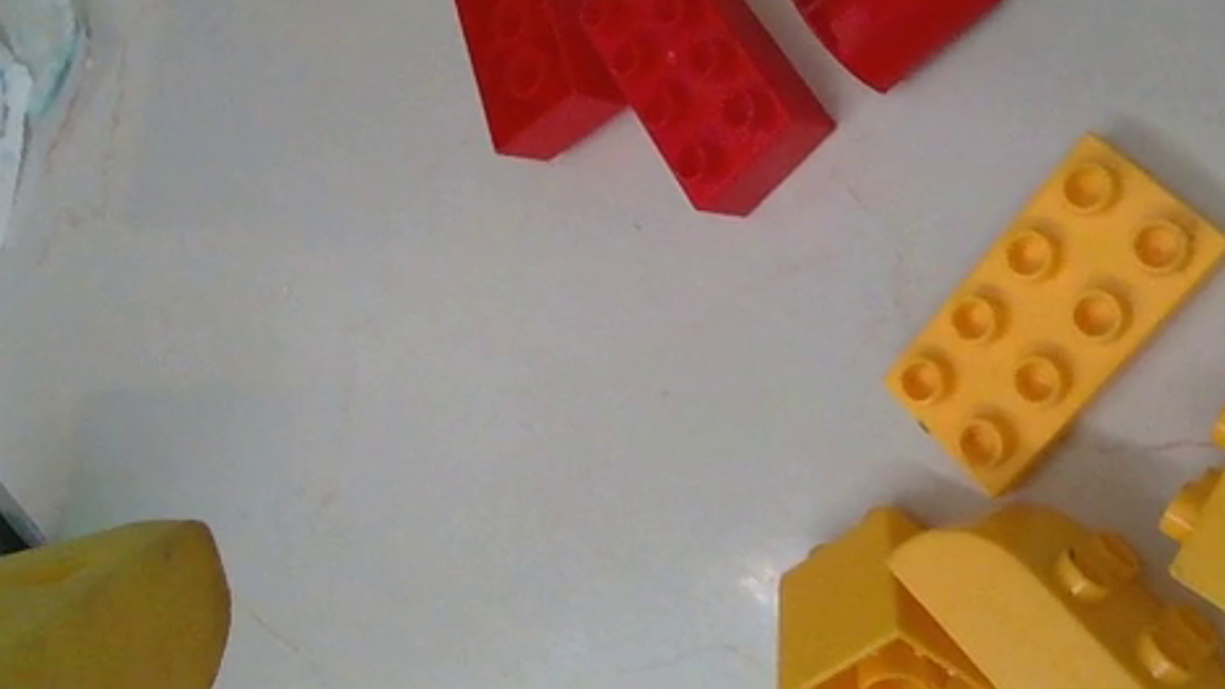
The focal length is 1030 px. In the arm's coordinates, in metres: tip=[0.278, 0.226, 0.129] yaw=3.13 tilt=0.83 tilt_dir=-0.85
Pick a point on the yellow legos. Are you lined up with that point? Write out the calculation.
Yellow legos: pixel (1059, 310)
Going straight down, the gripper lands at: (1102, 457)
Error right in the image ≈ -0.003 m
Error up in the image ≈ 0.026 m
Image right, in the arm's axes = (cos(yaw), sin(yaw)) = (cos(3.13), sin(3.13)) = (-1.000, 0.012)
Image up, in the arm's axes = (-sin(yaw), cos(yaw)) = (-0.012, -1.000)
Move = error right × image right + error up × image up = -0.003 × (-1.000, 0.012) + 0.026 × (-0.012, -1.000) = (0.003, -0.026) m
New position = tip + move = (0.278, 0.226) + (0.003, -0.026) = (0.281, 0.200) m
Length of the move = √(0.003² + (-0.026)²) = 0.026 m
Lined up (within 0.02 m)? 0.026 ≥ 0.02, so no
